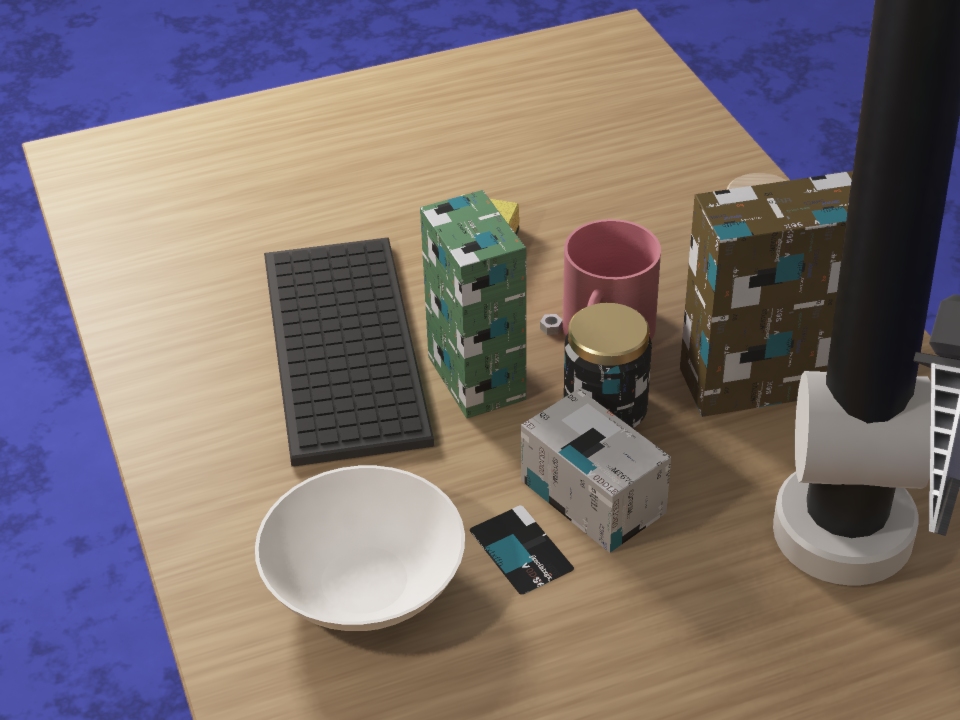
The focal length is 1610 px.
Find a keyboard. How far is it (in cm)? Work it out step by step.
Position in the image: (345, 353)
Edge pixels: (278, 359), (411, 341)
Size in the image = sqrt((411 - 278)^2 + (359 - 341)^2) = 134 px
Real size ≈ 12.8 cm
Depth = focal length * real size / size in the image = 1610 * 12.8 / 134 = 153.8 cm
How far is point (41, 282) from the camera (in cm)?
271.1
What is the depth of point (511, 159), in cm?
179.2
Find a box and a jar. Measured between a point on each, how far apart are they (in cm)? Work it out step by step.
Box: at (475, 302), depth ≈ 139.8 cm
Jar: at (610, 359), depth ≈ 140.3 cm
Gap in the image plane ≈ 12.8 cm
Depth gap = 140.3 - 139.8 = 0.5 cm
Total distance = sqrt(gap in the image plane^2 + depth gap^2) = sqrt(12.8^2 + 0.5^2) = 12.8 cm
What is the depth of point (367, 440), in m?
1.45
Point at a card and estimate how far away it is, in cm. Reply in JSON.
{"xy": [521, 549], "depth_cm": 136.8}
